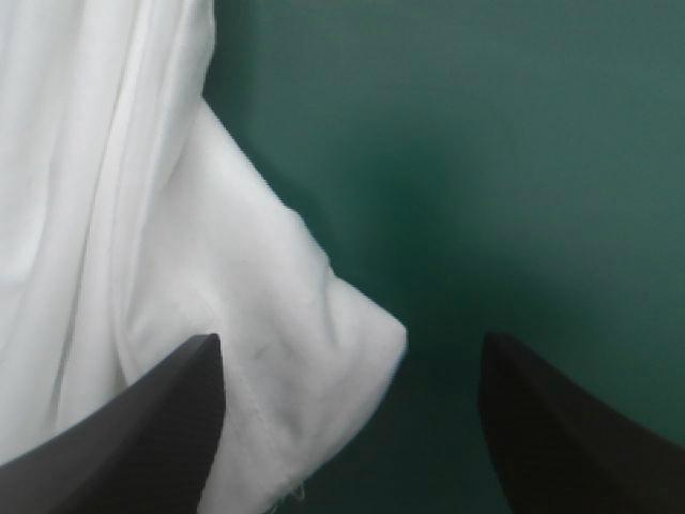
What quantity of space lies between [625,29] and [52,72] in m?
0.153

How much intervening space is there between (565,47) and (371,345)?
0.304 feet

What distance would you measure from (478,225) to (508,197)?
0.036 ft

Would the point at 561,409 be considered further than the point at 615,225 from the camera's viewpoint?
No

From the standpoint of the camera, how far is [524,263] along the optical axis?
144 millimetres

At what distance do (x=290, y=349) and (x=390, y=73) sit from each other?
7.9 cm

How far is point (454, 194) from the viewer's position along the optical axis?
145 mm

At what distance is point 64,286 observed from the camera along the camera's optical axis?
135mm

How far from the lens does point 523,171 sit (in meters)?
0.143

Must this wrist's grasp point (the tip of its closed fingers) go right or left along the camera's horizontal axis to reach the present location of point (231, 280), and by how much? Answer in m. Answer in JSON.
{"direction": "left", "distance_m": 0.029}

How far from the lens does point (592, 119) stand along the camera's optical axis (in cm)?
14.0

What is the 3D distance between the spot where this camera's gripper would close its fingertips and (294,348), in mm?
14

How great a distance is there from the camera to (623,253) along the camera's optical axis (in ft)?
0.461

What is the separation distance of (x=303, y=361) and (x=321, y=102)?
7.1 centimetres

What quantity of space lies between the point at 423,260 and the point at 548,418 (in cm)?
6.6

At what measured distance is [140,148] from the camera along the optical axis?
0.424 feet

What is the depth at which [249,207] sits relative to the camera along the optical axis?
0.436 feet

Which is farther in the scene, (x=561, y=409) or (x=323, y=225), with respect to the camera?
(x=323, y=225)

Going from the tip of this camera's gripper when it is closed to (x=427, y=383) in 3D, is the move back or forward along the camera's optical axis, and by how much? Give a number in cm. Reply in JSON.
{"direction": "forward", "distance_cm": 2.7}

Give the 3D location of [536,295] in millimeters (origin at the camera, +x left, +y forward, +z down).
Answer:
(-53, 144, 17)

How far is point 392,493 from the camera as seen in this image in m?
0.153

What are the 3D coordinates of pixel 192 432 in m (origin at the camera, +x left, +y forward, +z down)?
(0.028, 0.101, 0.038)

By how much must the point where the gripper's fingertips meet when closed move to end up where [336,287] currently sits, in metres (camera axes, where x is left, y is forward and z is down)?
(0.003, 0.014, -0.018)

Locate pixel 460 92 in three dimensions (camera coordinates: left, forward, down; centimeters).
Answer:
(-3.2, 14.4, -3.8)

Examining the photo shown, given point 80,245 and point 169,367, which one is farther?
point 80,245
